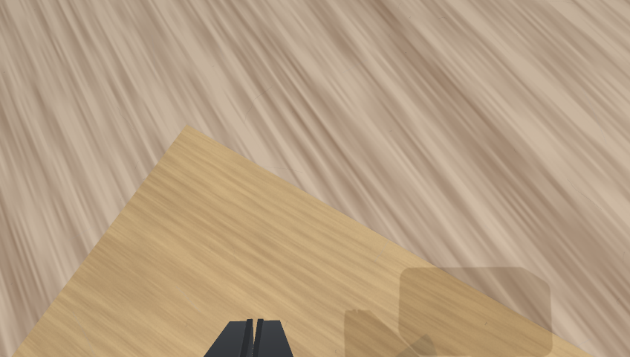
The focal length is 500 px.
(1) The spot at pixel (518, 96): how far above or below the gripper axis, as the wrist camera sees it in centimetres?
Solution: Estimate: 3.9 centimetres up.
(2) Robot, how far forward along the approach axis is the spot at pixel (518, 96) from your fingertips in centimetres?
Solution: That'd be 19.5 centimetres.
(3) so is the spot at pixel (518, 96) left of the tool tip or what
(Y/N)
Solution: N
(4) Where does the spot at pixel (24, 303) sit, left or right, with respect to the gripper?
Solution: Confirmed: left.
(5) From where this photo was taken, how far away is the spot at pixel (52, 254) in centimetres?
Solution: The spot at pixel (52, 254) sits about 30.8 centimetres away.
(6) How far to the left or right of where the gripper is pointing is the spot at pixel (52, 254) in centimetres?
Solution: Estimate: 14.1 centimetres left.
